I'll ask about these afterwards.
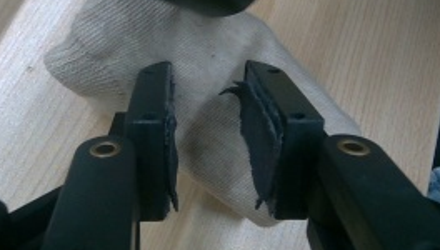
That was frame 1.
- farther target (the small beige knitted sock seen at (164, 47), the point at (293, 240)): point at (293, 240)
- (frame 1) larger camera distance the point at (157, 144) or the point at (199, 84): point at (199, 84)
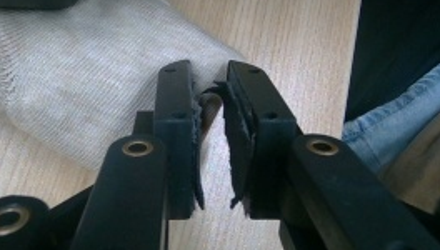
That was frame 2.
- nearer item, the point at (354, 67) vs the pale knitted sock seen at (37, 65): pale knitted sock seen at (37, 65)
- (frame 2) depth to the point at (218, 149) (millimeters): 124
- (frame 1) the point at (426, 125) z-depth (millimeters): 156
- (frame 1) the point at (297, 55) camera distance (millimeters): 152
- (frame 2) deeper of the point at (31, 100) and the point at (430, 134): point at (430, 134)
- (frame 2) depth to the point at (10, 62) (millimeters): 83
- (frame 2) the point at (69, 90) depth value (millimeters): 88
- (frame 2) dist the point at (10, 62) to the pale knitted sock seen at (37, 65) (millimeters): 6
